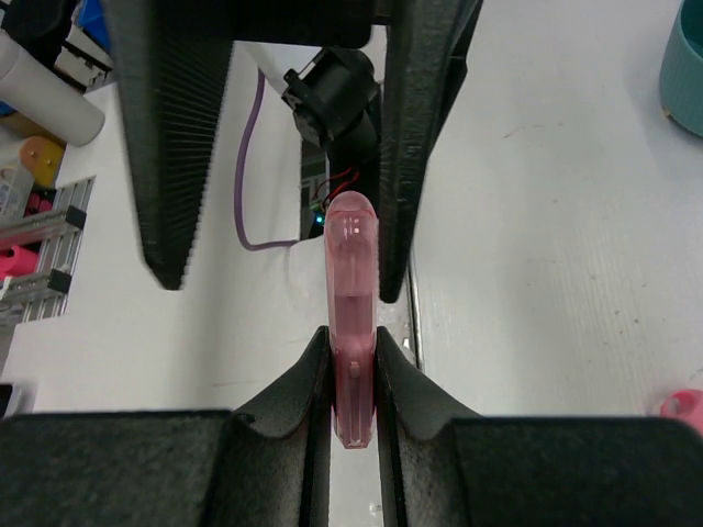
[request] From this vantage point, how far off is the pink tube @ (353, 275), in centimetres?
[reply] I'd estimate 11.1 cm.
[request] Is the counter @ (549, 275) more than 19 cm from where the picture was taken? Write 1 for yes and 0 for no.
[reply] 1
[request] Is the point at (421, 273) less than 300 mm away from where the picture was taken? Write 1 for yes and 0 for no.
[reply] 0
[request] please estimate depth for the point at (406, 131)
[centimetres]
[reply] That's 7.7 cm.
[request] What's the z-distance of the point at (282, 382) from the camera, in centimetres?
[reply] 9.3 cm.
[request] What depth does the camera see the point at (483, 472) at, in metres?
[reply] Estimated at 0.032 m.
